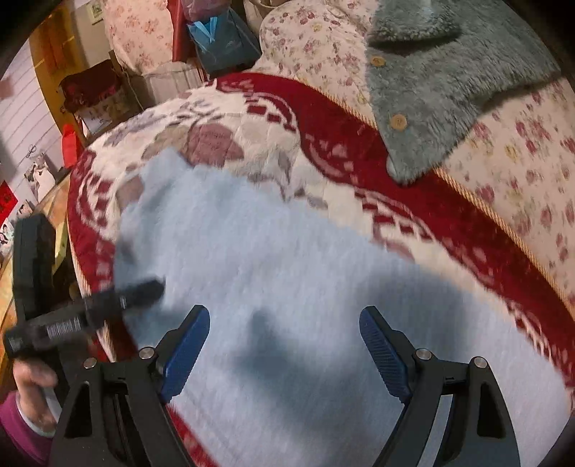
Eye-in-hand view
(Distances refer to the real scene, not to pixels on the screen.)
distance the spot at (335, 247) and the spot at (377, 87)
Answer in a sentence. The direct distance between the spot at (335, 247) and the spot at (377, 87) works out to 29.2 centimetres.
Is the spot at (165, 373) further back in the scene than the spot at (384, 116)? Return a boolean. False
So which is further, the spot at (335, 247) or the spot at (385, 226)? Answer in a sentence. Depth comparison of the spot at (335, 247) and the spot at (385, 226): the farther is the spot at (385, 226).
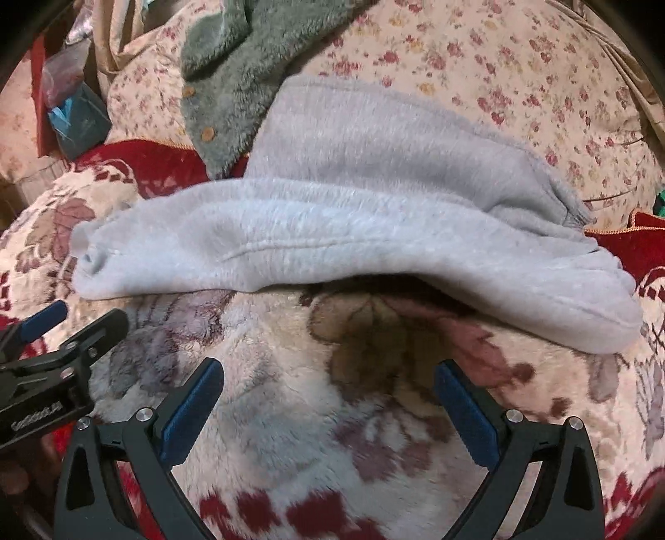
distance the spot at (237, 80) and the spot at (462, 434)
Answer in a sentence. The direct distance between the spot at (237, 80) and the spot at (462, 434) works out to 46.9 centimetres.
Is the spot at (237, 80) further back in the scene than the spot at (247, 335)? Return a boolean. True
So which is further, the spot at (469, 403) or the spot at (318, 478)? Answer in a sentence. Depth comparison of the spot at (469, 403) and the spot at (318, 478): the farther is the spot at (318, 478).
